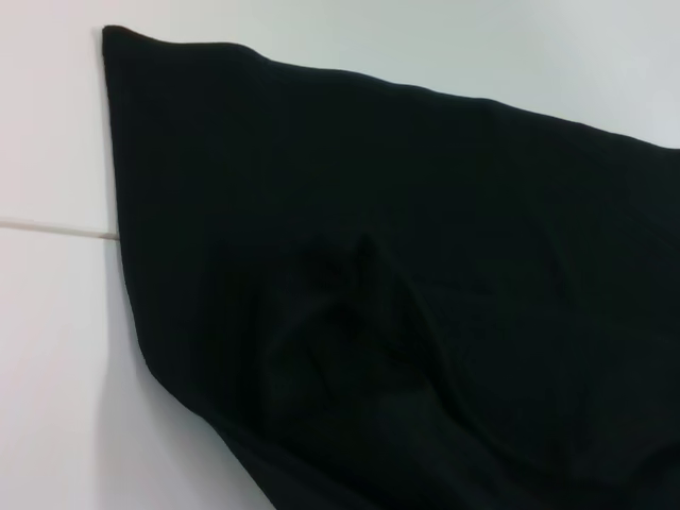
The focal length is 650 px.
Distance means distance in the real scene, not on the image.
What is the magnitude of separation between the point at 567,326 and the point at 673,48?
562 millimetres

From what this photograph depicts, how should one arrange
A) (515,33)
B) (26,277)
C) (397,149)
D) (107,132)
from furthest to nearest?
(515,33) → (397,149) → (107,132) → (26,277)

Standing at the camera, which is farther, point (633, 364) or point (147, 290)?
point (633, 364)

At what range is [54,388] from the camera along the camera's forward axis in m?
0.235

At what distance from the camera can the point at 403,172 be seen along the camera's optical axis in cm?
39.9

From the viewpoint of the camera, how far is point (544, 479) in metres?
0.299

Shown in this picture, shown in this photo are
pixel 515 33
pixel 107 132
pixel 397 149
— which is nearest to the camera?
pixel 107 132

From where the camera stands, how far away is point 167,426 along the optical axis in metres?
0.243

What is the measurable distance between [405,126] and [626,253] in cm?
17.5

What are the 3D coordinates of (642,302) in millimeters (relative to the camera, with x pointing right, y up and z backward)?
(198, -28, -419)

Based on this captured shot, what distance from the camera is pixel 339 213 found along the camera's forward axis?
0.353 meters

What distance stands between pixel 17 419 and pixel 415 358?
0.172 meters

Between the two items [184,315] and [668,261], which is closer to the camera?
[184,315]

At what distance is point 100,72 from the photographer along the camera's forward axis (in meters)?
0.346

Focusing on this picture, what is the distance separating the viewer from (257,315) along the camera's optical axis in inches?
11.37

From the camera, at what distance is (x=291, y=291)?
1.000ft

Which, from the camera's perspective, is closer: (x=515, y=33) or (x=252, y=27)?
(x=252, y=27)

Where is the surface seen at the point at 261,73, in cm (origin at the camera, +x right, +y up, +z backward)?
(-4.4, 11.4, -40.1)

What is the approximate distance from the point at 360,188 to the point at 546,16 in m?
0.409

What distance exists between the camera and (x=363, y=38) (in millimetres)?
484

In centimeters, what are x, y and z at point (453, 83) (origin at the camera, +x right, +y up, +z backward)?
(9.2, 13.4, -49.8)

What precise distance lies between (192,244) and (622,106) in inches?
18.51

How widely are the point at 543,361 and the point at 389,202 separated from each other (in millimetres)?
122
